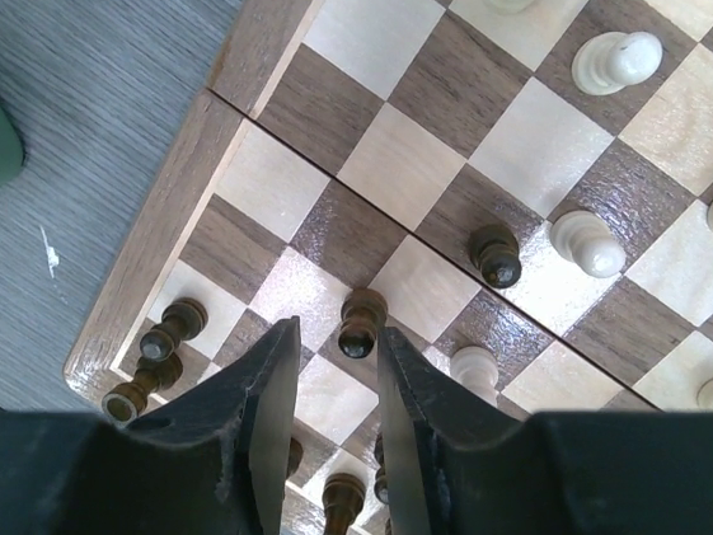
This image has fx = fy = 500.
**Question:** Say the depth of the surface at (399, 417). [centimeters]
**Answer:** That's 8.4 centimeters.

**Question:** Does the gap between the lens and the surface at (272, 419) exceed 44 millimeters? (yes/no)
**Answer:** Yes.

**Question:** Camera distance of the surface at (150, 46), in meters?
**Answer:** Approximately 0.180 meters.

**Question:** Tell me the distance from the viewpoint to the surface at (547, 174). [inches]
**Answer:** The camera is 5.9 inches from the surface at (547, 174).

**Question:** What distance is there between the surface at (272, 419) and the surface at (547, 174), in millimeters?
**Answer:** Around 108 millimeters.

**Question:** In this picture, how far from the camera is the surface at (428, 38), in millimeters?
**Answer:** Estimated at 143 millimeters.

